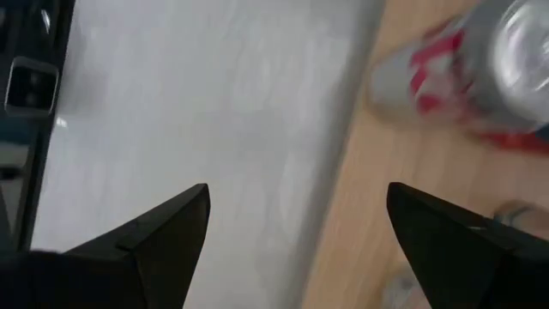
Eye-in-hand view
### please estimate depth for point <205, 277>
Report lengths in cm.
~29.3 centimeters

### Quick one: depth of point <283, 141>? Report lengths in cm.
~27.7 centimeters

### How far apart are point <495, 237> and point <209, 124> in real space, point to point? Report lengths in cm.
~24.2 centimeters

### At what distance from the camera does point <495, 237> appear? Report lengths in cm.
~6.9 centimeters

